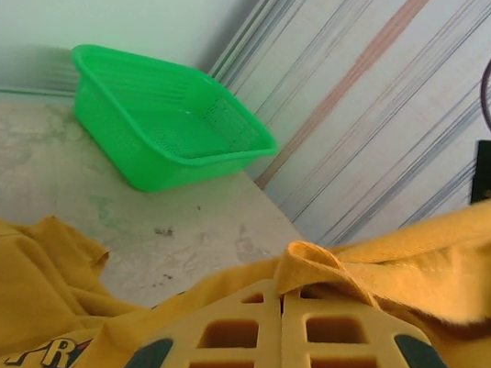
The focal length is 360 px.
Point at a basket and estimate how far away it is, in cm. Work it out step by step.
Pixel: (161, 125)
Endpoints: (74, 107), (276, 153)
Size in pixels = √((276 − 74)² + (153 − 107)²) = 207 px
True size ≈ 36.2 cm
Distance = focal length × true size ÷ size in pixels = 360 × 36.2 ÷ 207 = 63.0 cm
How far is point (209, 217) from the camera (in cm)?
58.9
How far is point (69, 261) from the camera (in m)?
0.339
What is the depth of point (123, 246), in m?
0.430
